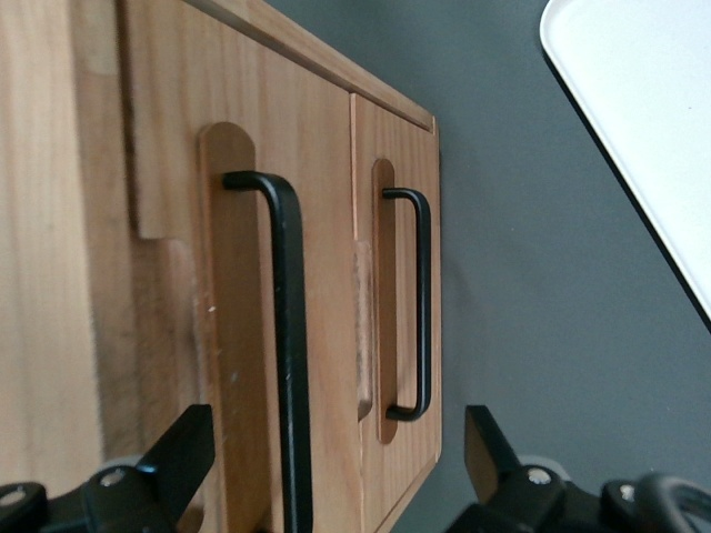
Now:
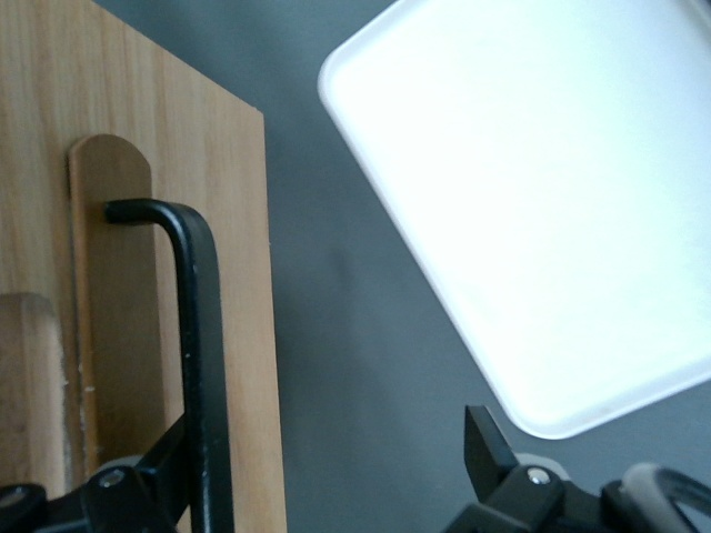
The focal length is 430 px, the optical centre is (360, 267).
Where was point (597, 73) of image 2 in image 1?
out of view
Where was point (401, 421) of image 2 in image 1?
[610, 397]
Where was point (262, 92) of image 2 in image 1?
[465, 42]
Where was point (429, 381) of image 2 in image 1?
[650, 357]
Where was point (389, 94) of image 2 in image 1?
[625, 34]
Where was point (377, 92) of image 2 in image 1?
[609, 32]
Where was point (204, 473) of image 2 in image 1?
on the gripper
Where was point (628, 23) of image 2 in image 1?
out of view
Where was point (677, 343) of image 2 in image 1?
out of view
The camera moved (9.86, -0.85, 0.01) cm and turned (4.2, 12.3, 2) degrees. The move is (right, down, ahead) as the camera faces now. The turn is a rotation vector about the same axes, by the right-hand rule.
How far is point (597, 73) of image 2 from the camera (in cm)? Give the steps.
In image 1: out of view, so can't triangulate
Estimated depth ≈ 32.8 cm
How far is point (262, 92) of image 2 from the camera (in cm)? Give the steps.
In image 1: (465, 42)
Lens distortion: small
Corrected for the turn = (465, 42) rotated by (-4.2, -12.3, -2) degrees = (362, 84)
Disparity in x = 362 - 262 = 100 px
Pixels from centre = 362 - 360 = 2 px
Depth = (focal length * move right - pixels from centre * move ahead) / disparity = (430 * 9.86 - 2 * 0.01) / 100 = (4239.8 - 0.02) / 100 = 4239.78 / 100 = 42.4 cm
